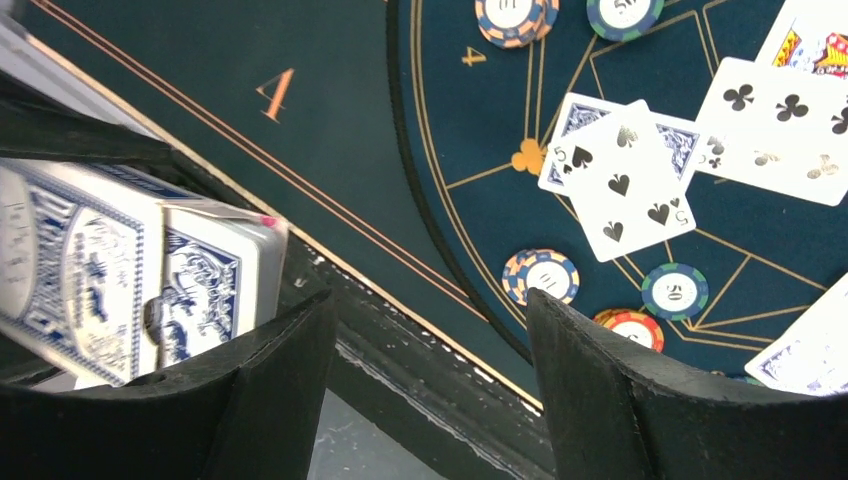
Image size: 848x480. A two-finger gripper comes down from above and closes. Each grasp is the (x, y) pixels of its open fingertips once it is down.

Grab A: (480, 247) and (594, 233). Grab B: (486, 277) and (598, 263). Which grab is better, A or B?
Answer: B

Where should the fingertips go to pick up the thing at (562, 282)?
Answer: [[529, 232], [545, 293]]

